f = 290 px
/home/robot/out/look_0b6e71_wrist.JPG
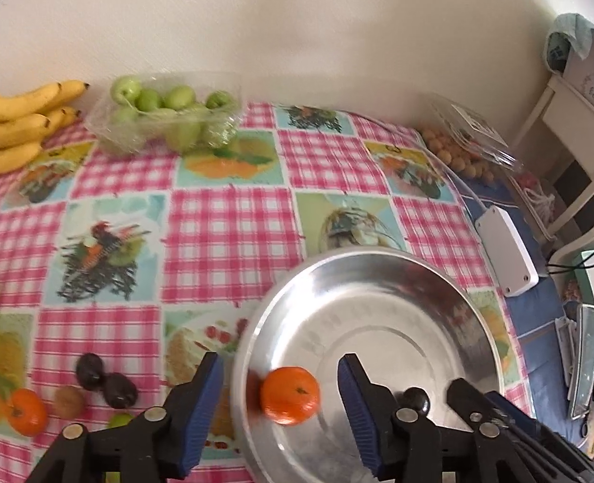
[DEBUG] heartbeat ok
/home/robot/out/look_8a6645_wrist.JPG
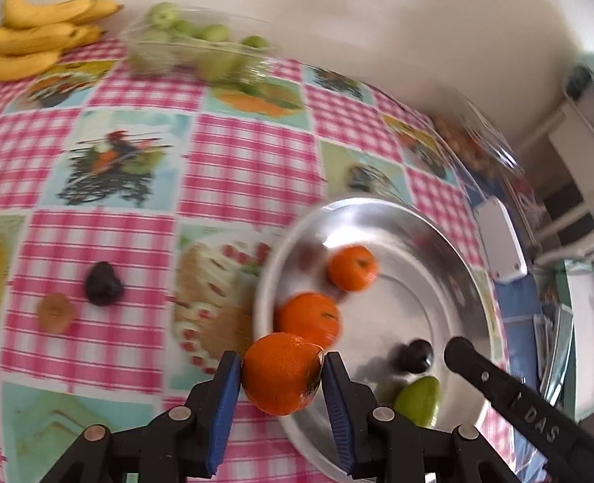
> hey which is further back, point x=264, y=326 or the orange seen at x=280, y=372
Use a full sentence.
Of the pair point x=264, y=326 and the orange seen at x=280, y=372, the one farther out is point x=264, y=326.
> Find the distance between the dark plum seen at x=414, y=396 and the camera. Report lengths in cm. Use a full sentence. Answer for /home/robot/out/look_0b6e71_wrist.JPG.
The dark plum seen at x=414, y=396 is at a depth of 18.6 cm.
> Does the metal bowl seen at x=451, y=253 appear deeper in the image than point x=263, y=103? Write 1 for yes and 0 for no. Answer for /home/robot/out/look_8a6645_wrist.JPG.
0
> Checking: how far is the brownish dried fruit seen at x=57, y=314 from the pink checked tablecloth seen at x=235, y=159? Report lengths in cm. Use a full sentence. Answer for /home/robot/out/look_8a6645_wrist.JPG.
The direct distance between the brownish dried fruit seen at x=57, y=314 and the pink checked tablecloth seen at x=235, y=159 works out to 18.8 cm.
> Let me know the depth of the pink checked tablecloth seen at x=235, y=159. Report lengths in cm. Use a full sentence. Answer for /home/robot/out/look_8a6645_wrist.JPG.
The pink checked tablecloth seen at x=235, y=159 is at a depth of 24.7 cm.
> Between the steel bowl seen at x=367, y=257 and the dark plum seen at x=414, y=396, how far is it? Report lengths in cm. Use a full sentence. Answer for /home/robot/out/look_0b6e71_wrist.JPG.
The distance of the dark plum seen at x=414, y=396 from the steel bowl seen at x=367, y=257 is about 12.0 cm.
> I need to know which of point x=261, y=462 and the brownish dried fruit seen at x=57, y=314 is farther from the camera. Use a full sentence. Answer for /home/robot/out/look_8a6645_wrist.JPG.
Of point x=261, y=462 and the brownish dried fruit seen at x=57, y=314, the one farther from the camera is point x=261, y=462.
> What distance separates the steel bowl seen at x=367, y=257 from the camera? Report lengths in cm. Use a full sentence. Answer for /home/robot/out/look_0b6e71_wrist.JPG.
The steel bowl seen at x=367, y=257 is at a depth of 24.0 cm.
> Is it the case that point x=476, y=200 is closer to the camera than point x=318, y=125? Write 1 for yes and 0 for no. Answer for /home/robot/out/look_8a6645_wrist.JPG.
0
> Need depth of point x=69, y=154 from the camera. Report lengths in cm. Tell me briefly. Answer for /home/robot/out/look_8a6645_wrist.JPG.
Point x=69, y=154 appears at a camera distance of 18.9 cm.
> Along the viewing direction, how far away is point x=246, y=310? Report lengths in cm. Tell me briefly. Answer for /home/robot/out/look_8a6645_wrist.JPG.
Point x=246, y=310 is at a depth of 18.9 cm.
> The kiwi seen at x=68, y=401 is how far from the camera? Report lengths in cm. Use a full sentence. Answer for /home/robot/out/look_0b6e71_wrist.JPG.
The range from the camera to the kiwi seen at x=68, y=401 is 12.9 cm.
